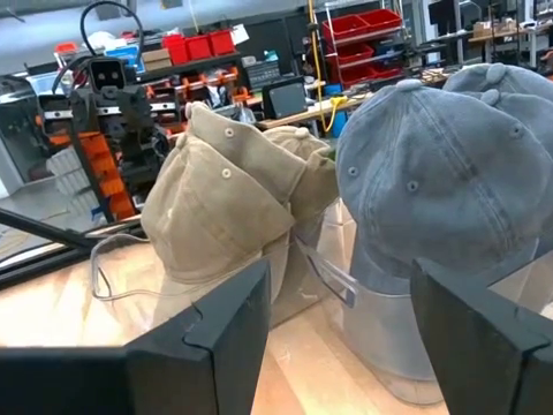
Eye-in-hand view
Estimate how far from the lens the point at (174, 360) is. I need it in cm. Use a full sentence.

Measured from the camera, the point at (174, 360) is 4.8cm away.

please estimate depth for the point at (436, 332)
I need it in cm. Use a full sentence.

The point at (436, 332) sits 8.5cm from the camera.

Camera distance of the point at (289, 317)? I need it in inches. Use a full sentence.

Looking through the camera, the point at (289, 317) is about 12.9in away.

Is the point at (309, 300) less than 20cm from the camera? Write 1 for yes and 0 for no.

0

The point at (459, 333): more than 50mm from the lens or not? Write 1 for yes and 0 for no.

1

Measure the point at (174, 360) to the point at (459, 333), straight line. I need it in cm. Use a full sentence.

The distance from the point at (174, 360) to the point at (459, 333) is 5.8cm.

